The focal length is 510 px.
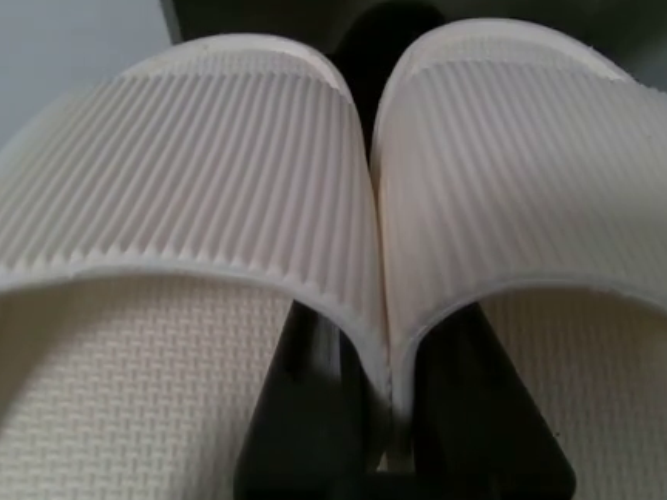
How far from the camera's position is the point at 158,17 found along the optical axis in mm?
267

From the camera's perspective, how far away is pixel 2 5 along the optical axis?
280mm

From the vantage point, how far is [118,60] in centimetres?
29.7

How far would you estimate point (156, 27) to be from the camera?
27.3 centimetres

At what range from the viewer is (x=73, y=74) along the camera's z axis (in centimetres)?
31.3

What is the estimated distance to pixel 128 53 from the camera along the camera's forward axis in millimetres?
290

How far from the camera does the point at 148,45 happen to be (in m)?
0.284

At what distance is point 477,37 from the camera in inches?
6.38
